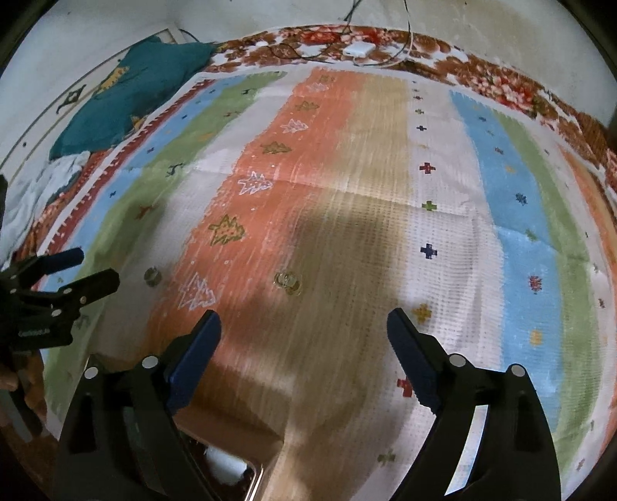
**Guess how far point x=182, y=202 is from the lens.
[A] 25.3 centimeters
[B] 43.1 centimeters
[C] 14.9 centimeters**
[A]

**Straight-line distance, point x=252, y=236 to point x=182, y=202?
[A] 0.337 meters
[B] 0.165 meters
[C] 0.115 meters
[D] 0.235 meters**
[C]

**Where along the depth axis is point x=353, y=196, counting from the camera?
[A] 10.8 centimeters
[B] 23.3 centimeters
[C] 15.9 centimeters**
[B]

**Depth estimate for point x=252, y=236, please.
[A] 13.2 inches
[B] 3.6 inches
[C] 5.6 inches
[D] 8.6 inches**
[D]

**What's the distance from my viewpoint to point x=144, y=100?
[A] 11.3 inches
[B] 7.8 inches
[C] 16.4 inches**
[C]

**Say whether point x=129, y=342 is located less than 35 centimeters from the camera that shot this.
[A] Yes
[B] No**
[A]

